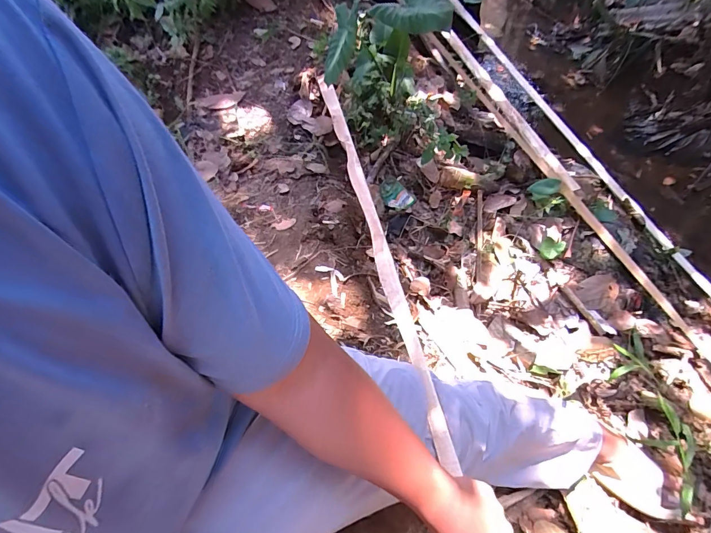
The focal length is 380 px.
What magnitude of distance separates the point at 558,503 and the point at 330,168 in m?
1.044

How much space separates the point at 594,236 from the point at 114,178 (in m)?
1.269

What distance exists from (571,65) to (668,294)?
1.512 metres

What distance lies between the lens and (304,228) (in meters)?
1.060

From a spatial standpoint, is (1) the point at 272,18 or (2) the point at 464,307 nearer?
(2) the point at 464,307

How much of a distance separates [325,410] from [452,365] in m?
0.659

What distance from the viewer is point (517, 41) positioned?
2.360m

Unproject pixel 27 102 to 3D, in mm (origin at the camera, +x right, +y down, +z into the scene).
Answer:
(-127, -64, 157)

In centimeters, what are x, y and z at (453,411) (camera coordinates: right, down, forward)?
(15.2, 22.2, 56.3)

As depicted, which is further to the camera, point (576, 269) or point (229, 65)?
point (229, 65)

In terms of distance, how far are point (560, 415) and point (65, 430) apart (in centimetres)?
78.4

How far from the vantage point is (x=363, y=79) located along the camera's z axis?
4.058ft

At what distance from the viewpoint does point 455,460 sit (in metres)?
0.500

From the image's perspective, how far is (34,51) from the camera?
0.525ft

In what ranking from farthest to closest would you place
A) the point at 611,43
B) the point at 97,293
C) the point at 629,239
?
the point at 611,43 → the point at 629,239 → the point at 97,293

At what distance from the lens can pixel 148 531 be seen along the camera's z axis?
0.933 feet

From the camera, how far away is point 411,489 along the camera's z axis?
36.8cm

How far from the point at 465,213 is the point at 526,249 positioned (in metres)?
0.220

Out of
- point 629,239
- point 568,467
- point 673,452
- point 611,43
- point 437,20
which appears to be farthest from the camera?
point 611,43

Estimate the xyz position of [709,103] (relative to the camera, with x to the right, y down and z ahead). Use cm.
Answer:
(154.6, -70.9, 159.2)

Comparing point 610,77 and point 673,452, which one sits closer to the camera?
point 673,452

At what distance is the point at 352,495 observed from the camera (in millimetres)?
473

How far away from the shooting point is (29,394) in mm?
178
